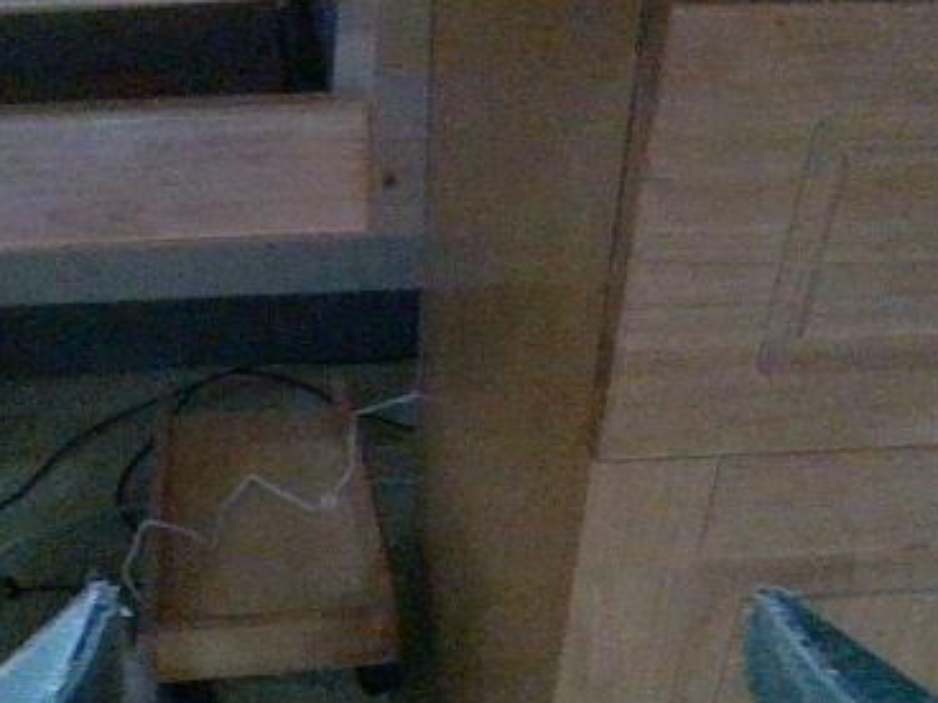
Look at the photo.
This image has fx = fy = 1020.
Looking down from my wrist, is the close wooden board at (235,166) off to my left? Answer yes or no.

yes

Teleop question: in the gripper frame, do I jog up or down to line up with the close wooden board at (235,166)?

down

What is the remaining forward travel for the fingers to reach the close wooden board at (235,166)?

around 10.3in

